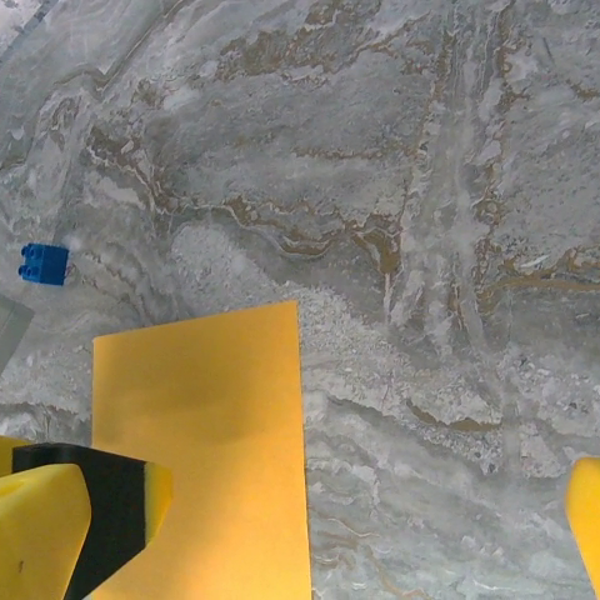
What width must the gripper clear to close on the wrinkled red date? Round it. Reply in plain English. I can't tell, because I don't see any wrinkled red date.
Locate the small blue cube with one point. (43, 263)
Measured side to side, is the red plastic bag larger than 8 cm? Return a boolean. The camera can't see the red plastic bag from here.
